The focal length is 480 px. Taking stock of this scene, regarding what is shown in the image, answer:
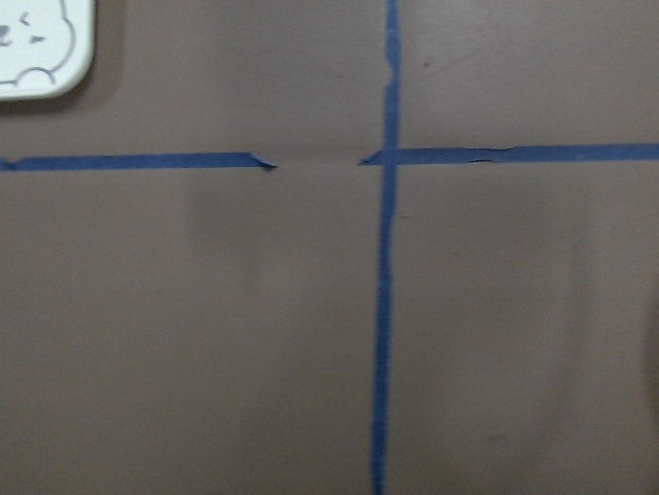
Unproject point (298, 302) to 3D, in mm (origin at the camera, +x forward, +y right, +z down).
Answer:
(305, -21, 36)

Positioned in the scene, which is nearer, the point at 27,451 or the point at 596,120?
the point at 596,120

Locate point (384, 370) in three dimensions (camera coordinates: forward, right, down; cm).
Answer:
(29.7, 3.4, 7.8)

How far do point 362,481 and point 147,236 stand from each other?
0.688 feet

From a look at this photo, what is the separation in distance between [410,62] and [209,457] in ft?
0.930

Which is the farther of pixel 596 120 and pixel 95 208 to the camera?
pixel 95 208

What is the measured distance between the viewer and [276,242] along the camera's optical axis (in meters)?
0.307

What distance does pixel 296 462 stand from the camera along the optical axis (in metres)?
0.302

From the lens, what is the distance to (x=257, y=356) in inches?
12.09

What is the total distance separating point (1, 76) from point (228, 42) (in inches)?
6.52

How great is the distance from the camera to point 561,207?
0.286 metres

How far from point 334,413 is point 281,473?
52mm

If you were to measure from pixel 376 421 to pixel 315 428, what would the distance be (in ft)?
0.127

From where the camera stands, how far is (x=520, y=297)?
0.944 feet

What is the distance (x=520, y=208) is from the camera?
0.289 meters

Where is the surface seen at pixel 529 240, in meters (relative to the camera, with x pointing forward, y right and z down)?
(0.288, 0.120, -0.003)

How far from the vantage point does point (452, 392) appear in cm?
29.1

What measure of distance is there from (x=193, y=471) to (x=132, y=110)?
0.797 feet

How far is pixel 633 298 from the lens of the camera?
0.280m

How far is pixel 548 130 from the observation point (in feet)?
0.946

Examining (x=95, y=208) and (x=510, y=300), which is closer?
(x=510, y=300)
